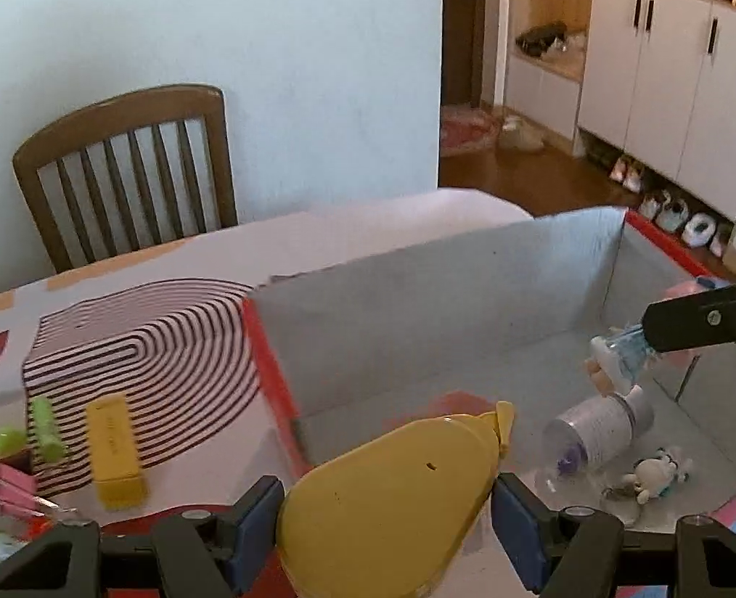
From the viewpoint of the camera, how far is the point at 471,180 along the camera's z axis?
2.336m

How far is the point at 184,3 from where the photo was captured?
3.057 feet

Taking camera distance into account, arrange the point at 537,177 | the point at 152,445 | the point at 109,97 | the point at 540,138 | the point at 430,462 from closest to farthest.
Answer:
the point at 430,462 → the point at 152,445 → the point at 109,97 → the point at 537,177 → the point at 540,138

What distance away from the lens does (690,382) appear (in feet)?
1.090

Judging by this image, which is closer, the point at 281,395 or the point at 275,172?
the point at 281,395

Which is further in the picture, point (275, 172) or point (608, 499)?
point (275, 172)

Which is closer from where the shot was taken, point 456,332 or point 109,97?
point 456,332

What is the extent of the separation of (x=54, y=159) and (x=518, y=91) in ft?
8.207

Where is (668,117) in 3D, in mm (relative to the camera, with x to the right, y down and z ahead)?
(1195, -765, 1877)

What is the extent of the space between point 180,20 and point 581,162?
212.0cm

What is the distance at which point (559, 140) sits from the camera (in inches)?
102.13

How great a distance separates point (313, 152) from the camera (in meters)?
1.235

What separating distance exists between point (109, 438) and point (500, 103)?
118.93 inches

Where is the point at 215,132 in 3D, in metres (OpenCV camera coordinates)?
(-0.315, -0.350, 1.066)

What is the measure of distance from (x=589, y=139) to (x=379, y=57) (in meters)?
1.701

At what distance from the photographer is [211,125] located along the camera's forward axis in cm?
105.4

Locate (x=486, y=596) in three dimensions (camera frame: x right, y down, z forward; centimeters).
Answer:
(6.2, 15.6, 25.1)

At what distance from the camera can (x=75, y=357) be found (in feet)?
1.282

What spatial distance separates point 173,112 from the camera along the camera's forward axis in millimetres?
1017

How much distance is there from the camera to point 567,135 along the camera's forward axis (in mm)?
2514

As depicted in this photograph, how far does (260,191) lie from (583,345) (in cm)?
97.7

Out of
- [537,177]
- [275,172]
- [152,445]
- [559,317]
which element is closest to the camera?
[152,445]

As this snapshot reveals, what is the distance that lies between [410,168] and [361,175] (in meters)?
0.135
